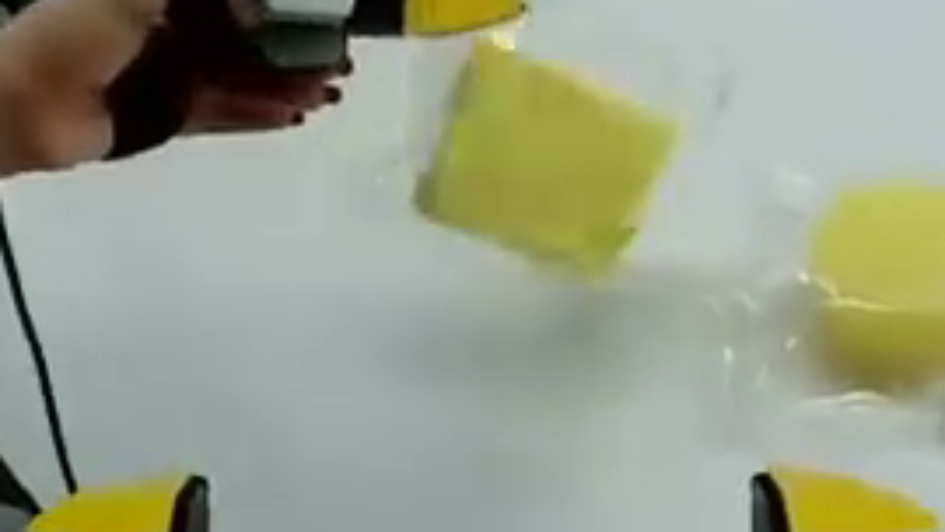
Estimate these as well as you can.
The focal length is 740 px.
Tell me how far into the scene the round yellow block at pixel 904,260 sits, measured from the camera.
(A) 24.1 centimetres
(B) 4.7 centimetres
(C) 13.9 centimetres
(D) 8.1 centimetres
(A) 24.1 centimetres
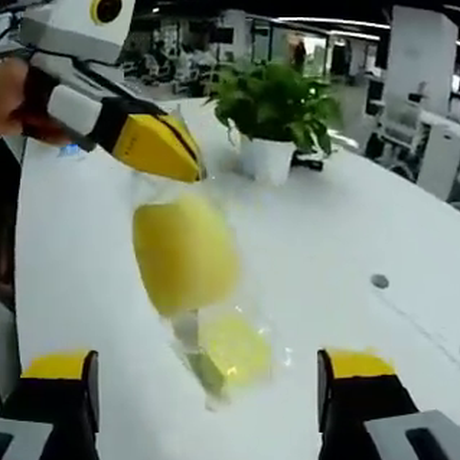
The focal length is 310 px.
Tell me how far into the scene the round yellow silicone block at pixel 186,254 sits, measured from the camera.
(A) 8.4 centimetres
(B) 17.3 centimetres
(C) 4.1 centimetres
(B) 17.3 centimetres
